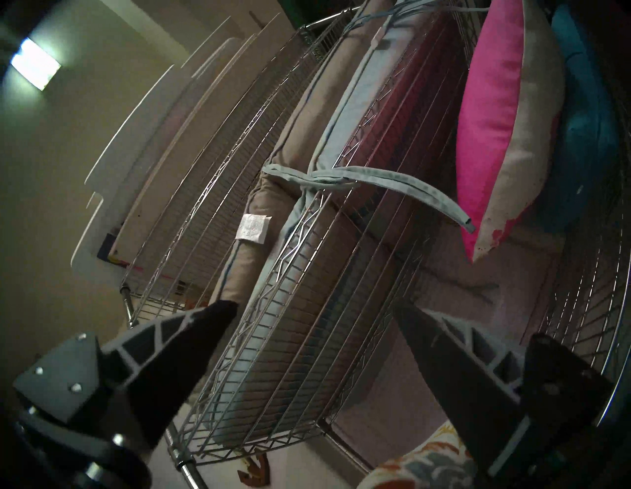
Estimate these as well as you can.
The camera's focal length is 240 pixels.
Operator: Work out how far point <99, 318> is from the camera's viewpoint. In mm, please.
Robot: approx. 1745mm
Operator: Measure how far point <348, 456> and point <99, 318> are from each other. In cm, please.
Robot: approx. 226.1cm
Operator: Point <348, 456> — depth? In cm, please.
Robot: approx. 54.0cm
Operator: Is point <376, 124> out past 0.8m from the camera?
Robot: no
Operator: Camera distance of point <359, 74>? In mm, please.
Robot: approx. 451mm
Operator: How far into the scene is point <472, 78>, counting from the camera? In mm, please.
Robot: approx. 312mm
